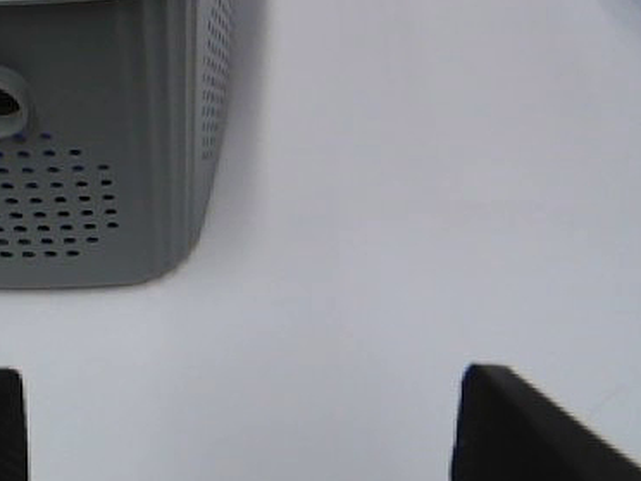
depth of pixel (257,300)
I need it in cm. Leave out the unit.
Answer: 42.8
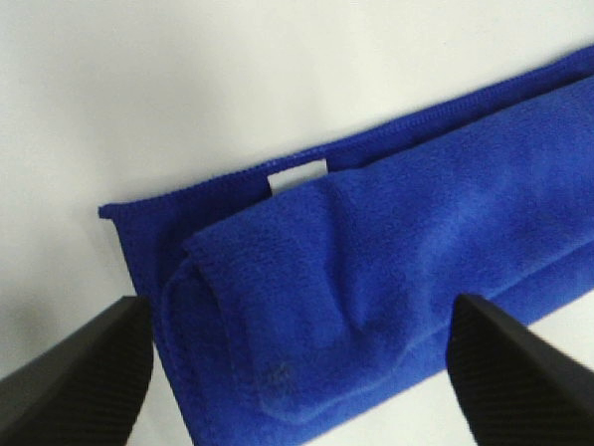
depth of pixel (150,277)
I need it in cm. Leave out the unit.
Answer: 17.5
